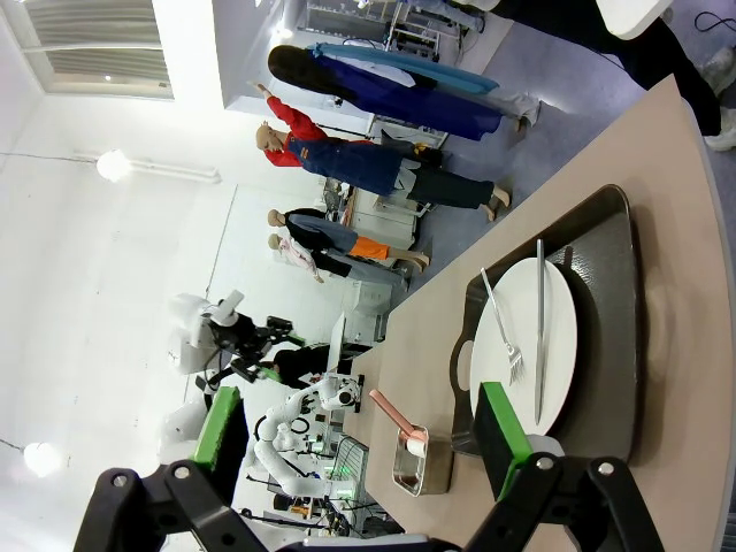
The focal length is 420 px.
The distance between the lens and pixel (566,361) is 16.2 in.
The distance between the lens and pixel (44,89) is 135.2 in.
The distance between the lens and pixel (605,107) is 55.9 in.
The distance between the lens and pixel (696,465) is 9.0 in.
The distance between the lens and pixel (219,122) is 157.9 in.
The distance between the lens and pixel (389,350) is 51.3 in.
